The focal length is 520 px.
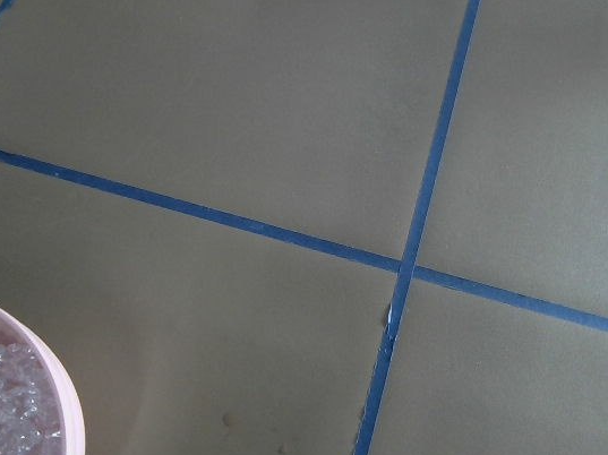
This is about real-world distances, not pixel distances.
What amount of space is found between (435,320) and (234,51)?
284 mm

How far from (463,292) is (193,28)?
323 millimetres

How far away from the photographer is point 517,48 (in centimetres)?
45.9

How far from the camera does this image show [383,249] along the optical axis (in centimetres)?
40.7

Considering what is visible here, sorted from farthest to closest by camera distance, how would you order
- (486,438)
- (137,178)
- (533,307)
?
(137,178)
(533,307)
(486,438)

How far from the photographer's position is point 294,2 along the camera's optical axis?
0.475 metres

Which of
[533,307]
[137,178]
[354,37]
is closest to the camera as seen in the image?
[533,307]

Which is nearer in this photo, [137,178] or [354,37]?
[137,178]

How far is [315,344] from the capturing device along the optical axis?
0.387 m

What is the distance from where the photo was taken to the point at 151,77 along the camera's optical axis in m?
0.454

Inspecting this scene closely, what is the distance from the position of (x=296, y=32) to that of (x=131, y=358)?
30.5cm

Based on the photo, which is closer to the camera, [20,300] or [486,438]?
[486,438]

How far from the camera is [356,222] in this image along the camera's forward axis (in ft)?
1.358

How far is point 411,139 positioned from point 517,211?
103 millimetres

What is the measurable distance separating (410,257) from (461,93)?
0.505ft

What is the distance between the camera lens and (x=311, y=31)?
0.466m

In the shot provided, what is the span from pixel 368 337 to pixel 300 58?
246 millimetres

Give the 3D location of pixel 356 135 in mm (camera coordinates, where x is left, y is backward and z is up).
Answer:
(-43, -436, 77)

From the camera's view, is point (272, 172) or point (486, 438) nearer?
point (486, 438)

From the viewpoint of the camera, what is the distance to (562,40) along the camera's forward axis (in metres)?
0.462

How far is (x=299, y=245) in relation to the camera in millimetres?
409

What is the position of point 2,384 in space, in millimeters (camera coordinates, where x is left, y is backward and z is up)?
(194, -342, -101)

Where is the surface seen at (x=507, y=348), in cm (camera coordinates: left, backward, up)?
(-15.2, -38.4, -9.0)
